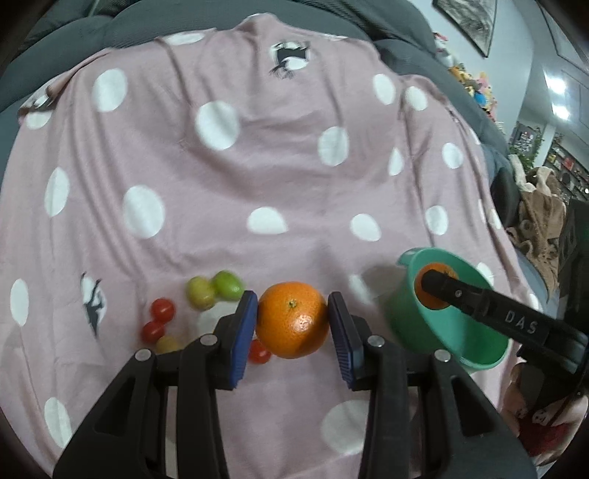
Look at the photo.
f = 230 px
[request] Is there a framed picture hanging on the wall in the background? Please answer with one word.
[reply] Yes
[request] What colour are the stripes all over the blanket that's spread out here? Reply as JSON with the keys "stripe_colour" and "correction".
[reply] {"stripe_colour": null, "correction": "The blanket has white spots, not stripes."}
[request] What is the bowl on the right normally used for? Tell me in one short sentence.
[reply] It is normally used for holding or serving food.
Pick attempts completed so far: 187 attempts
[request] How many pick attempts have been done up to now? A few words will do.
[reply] 187 attempts so far
[request] Give the 3D distance separating the point at (161, 146) and the bowl at pixel (423, 327). [centimeters]
[reply] 39.2 centimeters.
[request] distance from the point at (343, 433) to the point at (149, 118)? [centimeters]
[reply] 44.0 centimeters.
